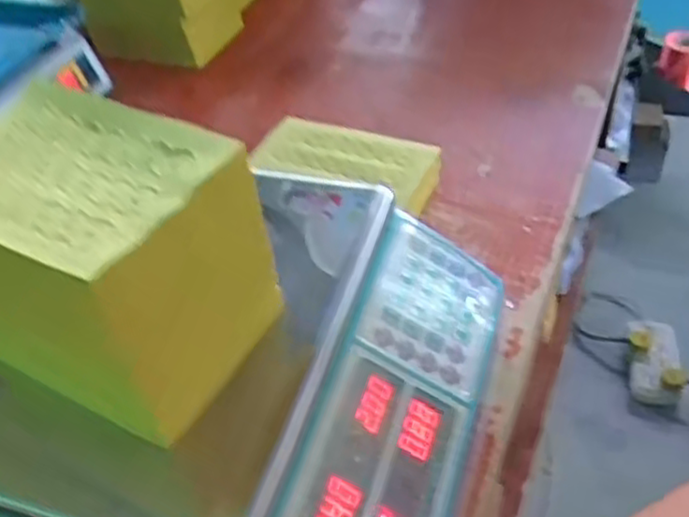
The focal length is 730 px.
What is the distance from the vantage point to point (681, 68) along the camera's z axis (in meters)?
2.241

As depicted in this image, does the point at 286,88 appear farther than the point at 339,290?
Yes

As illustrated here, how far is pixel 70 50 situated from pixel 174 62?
0.145 metres

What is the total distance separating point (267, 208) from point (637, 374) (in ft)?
4.158

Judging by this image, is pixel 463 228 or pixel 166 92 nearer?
pixel 463 228

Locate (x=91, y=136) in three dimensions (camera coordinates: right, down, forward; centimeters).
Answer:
(-14.4, -6.9, 41.3)

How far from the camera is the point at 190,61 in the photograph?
0.899 meters

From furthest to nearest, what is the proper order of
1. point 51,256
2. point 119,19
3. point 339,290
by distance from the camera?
point 119,19 > point 339,290 > point 51,256

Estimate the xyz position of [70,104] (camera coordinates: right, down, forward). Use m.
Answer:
(-0.163, -0.091, 0.431)

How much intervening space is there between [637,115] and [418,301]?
5.183 feet

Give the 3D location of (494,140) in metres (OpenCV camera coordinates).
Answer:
(0.161, -0.127, 0.794)

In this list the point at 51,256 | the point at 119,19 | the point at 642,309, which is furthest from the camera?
the point at 642,309

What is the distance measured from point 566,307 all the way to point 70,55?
0.849 meters

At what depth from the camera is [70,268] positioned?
12.83 inches

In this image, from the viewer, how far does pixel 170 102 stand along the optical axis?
0.852 meters

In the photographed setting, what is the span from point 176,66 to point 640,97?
1.388 metres

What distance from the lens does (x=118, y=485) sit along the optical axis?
49.0cm

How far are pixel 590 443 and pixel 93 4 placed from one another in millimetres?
1179

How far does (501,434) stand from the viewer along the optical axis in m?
0.522

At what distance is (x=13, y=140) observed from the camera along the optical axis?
0.412 meters

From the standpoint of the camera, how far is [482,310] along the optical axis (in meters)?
0.528

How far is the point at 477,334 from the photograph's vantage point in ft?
1.687
